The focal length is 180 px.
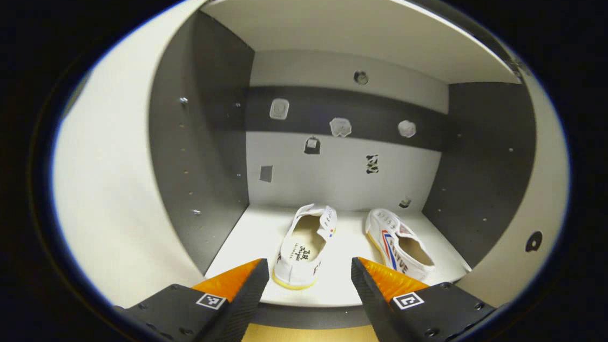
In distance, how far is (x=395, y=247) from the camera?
0.213 metres

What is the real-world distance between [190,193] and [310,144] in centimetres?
26.7

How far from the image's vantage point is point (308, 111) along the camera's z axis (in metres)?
0.349

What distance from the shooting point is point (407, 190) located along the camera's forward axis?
1.283ft

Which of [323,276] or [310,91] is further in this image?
[310,91]

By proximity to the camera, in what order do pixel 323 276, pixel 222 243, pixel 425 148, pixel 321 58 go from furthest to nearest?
1. pixel 425 148
2. pixel 321 58
3. pixel 222 243
4. pixel 323 276

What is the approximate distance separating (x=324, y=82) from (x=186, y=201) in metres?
0.352

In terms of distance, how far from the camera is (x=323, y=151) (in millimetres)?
379

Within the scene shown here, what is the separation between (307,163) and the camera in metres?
0.391

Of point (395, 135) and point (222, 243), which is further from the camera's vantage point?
point (395, 135)

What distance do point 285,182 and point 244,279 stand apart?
1.049ft

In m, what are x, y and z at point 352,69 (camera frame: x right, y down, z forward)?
(0.103, -0.253, 0.308)

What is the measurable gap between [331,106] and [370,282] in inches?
13.85

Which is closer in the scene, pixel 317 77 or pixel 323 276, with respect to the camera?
pixel 323 276

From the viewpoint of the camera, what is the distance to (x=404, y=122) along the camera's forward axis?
33.5 cm

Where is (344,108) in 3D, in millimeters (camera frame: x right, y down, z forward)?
(86, -153, 341)

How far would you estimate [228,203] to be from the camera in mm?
303

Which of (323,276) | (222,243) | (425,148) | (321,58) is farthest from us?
(425,148)

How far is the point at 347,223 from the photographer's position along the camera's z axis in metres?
0.377

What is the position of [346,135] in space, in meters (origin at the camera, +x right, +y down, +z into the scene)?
(0.092, -0.088, 0.362)

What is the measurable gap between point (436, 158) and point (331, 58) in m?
0.377

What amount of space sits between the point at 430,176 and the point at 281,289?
44.9 centimetres

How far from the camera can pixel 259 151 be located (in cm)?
38.6
